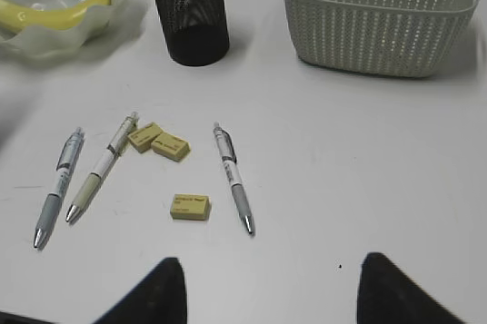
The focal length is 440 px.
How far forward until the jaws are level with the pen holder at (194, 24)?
about 16.4 in
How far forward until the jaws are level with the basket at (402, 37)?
about 14.5 in
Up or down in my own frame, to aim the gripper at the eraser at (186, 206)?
down
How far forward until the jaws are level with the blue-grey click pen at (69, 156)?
about 12.3 in
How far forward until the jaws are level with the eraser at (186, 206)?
about 9.8 in
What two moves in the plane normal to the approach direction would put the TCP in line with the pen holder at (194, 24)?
3.0 in left; 1.7 in up
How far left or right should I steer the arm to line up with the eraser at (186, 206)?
2.8 in left
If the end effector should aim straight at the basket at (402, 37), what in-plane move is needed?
5.3 in right; 1.4 in up
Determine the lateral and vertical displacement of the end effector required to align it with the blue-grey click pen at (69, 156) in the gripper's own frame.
7.5 in left; 2.7 in down
